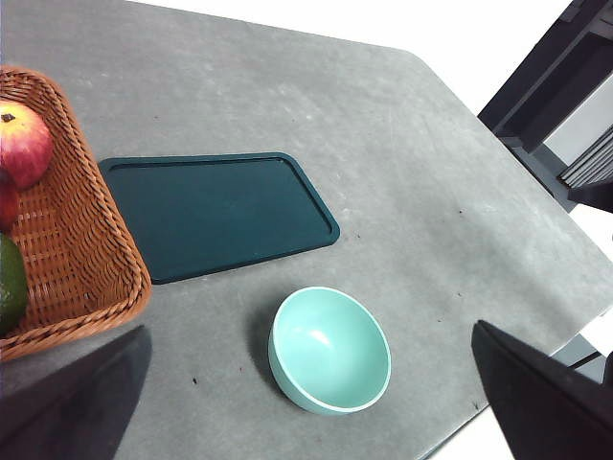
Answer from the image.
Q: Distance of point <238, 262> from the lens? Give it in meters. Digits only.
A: 0.470
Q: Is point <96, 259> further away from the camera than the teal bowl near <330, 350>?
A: no
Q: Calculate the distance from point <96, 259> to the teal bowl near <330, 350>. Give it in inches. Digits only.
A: 9.3
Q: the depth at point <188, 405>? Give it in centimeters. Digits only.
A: 36.1
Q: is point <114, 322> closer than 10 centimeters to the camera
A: no
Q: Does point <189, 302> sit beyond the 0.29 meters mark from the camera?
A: yes
